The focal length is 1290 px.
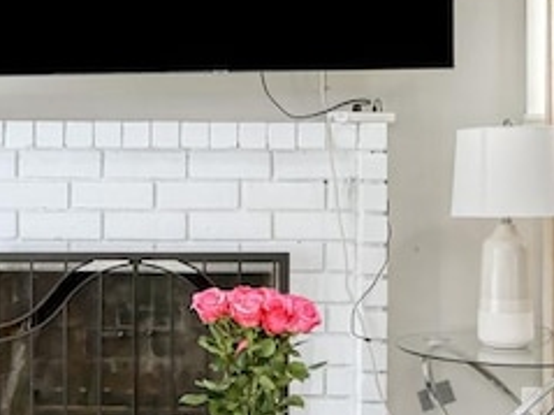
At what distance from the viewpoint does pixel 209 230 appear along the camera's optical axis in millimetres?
3985

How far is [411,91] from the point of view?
417cm

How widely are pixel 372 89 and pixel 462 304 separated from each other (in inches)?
29.3

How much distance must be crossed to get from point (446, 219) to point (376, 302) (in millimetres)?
387

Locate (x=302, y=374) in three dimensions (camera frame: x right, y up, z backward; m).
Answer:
(0.04, -0.31, -2.45)

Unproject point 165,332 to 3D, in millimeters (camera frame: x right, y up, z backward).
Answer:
(-340, -381, -3963)

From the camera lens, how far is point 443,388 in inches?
164

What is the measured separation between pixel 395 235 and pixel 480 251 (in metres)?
0.27

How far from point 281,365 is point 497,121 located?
1.99m

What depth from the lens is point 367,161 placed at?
3.99 metres

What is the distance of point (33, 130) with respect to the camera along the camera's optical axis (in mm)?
3890

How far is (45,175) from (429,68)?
1199 mm

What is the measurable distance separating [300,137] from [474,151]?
57 centimetres

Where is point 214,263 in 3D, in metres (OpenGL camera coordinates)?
(-0.19, -0.17, -3.96)

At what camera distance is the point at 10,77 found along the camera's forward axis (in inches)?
156

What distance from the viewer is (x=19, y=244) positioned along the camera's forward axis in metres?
3.93

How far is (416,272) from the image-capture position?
4.21 m

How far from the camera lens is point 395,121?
13.6 feet
